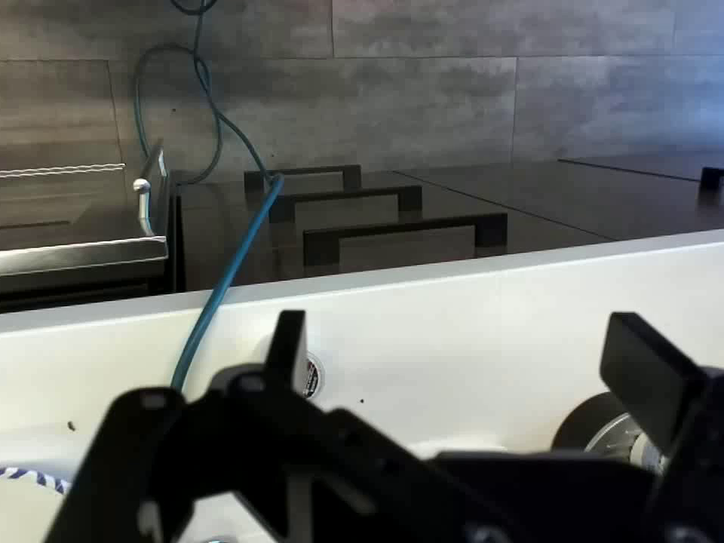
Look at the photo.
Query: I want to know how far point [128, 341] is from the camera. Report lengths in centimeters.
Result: Approximately 38.3cm.
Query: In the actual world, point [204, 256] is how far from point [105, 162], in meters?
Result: approx 0.722m
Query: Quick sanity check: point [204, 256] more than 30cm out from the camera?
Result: yes
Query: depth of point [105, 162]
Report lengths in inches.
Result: Estimated at 45.6in.
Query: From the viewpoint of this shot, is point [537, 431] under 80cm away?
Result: yes
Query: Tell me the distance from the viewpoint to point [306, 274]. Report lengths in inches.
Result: I'd estimate 20.0in.
